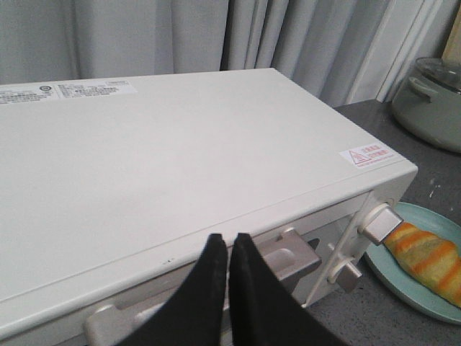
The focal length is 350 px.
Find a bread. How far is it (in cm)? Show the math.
Position in the image: (429, 257)
Edges: (417, 280), (445, 240)
Size in pixels = sqrt((445 - 417)^2 + (280 - 240)^2) = 49 px
Real size ≈ 6.5 cm
Depth = focal length * real size / size in pixels = 350 * 6.5 / 49 = 46.4 cm
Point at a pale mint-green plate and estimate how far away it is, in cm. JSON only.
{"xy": [408, 290], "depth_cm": 43.9}
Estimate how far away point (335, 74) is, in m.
0.782
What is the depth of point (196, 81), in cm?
34.9
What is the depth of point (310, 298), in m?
0.342
